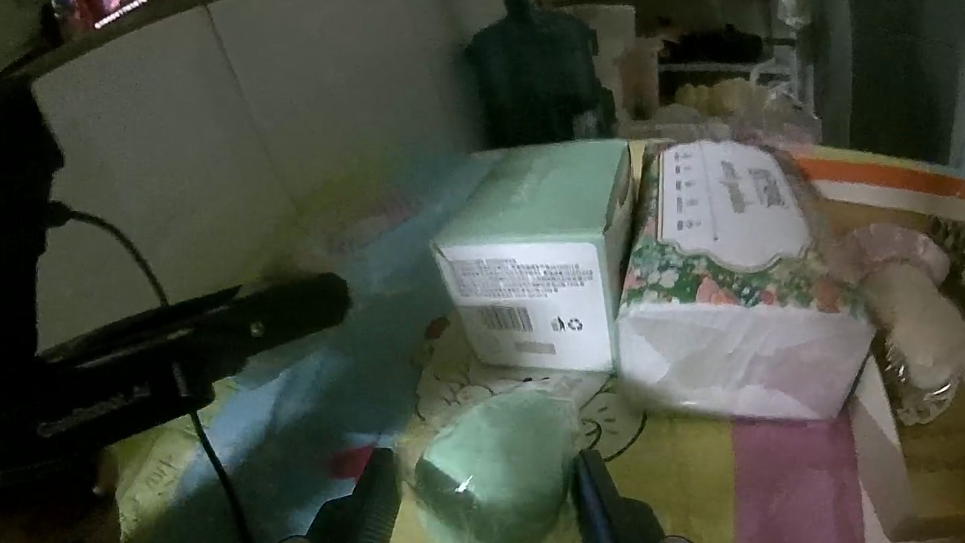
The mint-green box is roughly 0.068 m across.
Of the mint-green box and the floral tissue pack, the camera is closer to the floral tissue pack.
